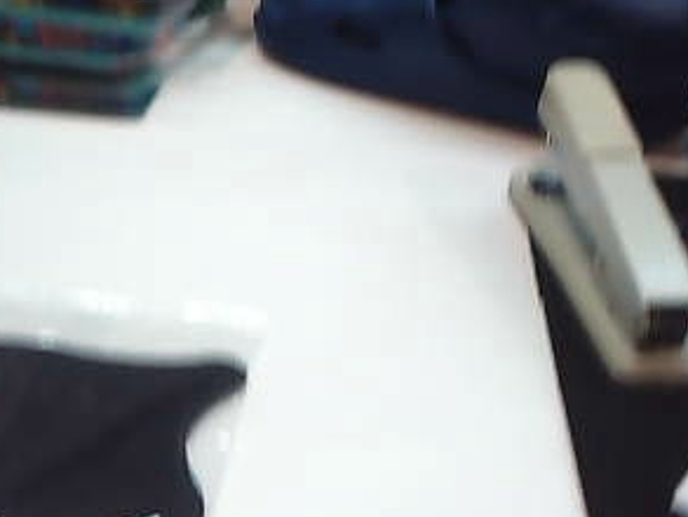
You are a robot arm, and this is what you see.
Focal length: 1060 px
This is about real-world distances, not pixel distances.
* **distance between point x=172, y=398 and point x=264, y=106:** 10 in
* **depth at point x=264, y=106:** 24 in
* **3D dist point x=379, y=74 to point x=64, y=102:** 7 in
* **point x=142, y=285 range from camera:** 17 in
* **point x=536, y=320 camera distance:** 17 in
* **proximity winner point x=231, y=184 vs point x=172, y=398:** point x=172, y=398
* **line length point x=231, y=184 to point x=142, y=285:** 4 in
